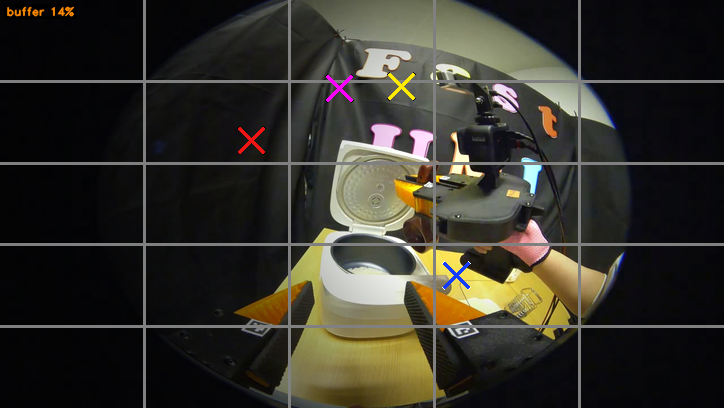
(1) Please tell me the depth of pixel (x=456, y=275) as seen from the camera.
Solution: 56.4 centimetres.
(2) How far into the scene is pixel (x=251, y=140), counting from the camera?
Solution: 47.1 centimetres.
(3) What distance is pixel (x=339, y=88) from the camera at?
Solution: 70.2 centimetres.
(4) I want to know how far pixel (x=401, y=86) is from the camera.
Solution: 68.2 centimetres.
